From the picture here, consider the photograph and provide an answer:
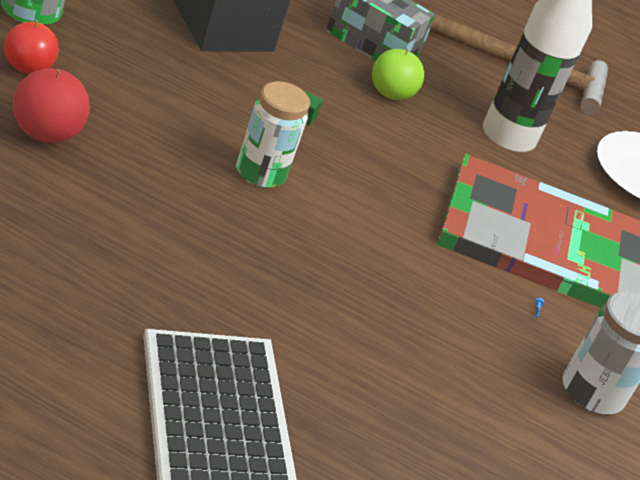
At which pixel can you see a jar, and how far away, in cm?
[273,134], 164.3 cm

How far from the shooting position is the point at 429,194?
178.2 cm

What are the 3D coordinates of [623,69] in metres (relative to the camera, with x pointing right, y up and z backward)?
(0.447, 0.251, -2.153)

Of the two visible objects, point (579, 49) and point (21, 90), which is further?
point (579, 49)

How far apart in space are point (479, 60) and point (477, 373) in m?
0.634

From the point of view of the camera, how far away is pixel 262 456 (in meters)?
1.368

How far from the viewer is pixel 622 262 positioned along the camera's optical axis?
1.749 metres

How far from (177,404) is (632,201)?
30.36 inches

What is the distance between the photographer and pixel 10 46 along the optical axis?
170.4 centimetres

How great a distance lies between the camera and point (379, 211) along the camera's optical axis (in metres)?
1.728

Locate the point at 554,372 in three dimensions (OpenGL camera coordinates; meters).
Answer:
(0.256, -0.145, -1.599)

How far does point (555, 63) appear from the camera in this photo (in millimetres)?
1820

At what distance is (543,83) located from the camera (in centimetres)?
184.0

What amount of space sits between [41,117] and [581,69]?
0.865 m

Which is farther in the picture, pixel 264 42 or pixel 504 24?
pixel 504 24

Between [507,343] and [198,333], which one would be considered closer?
[198,333]

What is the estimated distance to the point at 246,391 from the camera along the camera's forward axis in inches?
56.01

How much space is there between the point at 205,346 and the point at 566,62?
65.0cm
